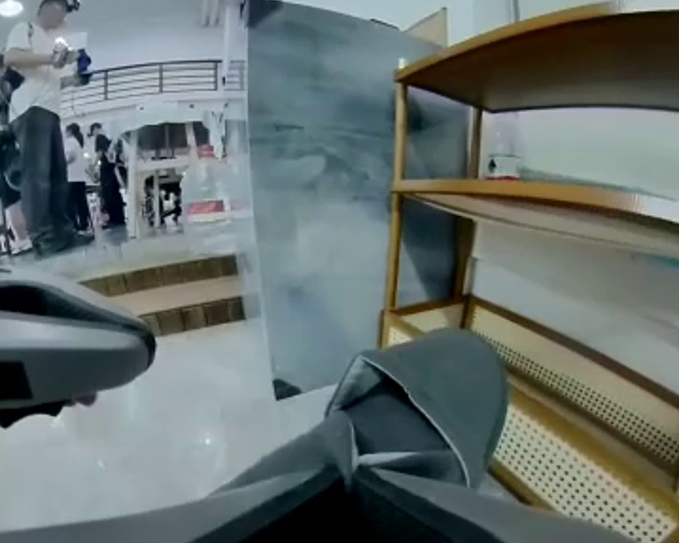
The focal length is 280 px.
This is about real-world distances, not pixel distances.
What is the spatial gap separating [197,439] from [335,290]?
0.428 meters

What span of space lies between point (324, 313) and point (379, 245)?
191mm

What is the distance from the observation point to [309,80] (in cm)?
48.5

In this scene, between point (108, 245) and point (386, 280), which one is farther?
point (108, 245)

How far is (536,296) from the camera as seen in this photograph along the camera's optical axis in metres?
0.575

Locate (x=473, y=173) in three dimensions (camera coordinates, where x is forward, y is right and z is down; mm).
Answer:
(668, 331, -254)

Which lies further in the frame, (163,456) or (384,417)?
(163,456)

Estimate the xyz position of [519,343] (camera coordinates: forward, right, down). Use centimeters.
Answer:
(60.3, 44.1, 16.3)

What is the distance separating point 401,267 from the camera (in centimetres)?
66.9

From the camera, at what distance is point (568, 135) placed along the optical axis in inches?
22.73

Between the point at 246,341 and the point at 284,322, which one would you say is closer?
the point at 284,322

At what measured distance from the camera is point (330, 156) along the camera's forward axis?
1.754 feet

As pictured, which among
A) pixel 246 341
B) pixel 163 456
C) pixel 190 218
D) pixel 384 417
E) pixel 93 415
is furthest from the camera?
pixel 190 218

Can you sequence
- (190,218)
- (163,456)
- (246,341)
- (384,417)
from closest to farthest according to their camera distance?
(384,417)
(163,456)
(246,341)
(190,218)

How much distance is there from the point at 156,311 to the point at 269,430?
68.0 centimetres

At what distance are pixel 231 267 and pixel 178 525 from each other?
1.373 metres

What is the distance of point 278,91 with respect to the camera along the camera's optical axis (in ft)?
1.540

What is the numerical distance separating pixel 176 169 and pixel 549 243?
6.664 feet

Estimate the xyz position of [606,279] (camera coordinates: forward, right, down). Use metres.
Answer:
(0.431, 0.518, -0.007)

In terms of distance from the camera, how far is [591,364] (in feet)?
1.446

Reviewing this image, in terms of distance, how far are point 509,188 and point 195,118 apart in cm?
186.9

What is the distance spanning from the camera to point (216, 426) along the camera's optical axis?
516 mm

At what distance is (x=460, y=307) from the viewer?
733 mm
